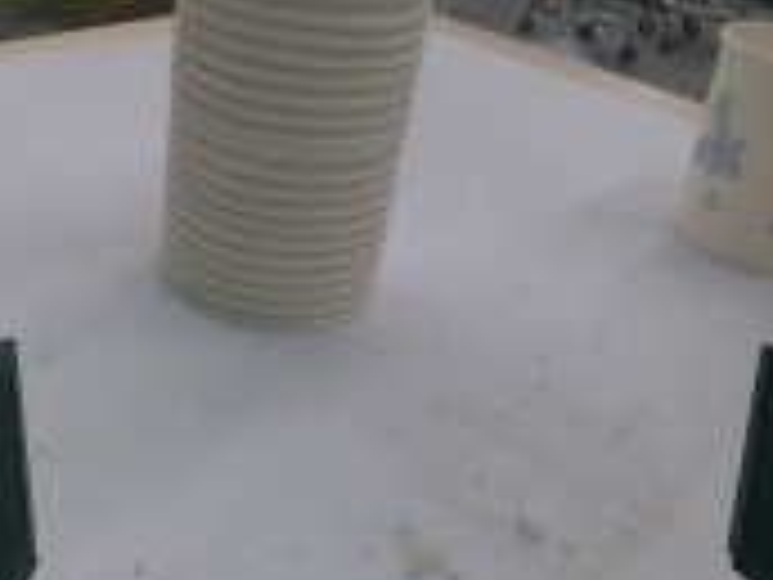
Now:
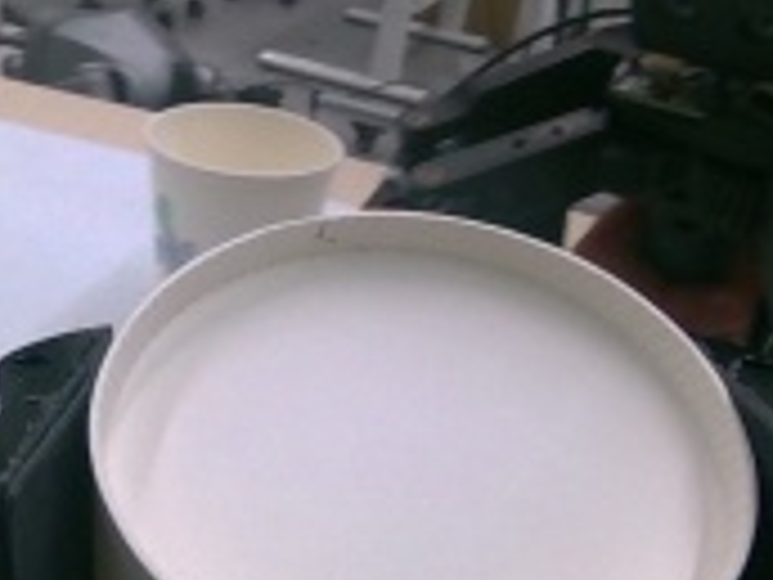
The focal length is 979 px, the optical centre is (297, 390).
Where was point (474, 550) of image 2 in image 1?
out of view
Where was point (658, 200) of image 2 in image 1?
out of view
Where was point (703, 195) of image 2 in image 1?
out of view
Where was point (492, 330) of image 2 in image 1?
out of view
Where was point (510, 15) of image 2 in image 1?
out of view
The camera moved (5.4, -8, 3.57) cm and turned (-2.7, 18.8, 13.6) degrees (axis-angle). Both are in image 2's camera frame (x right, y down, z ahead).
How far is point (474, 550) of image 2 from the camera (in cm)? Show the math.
In image 1: out of view, so can't triangulate
Depth ≈ 7.4 cm
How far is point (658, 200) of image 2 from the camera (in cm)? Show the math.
In image 1: out of view, so can't triangulate
Depth ≈ 22.9 cm
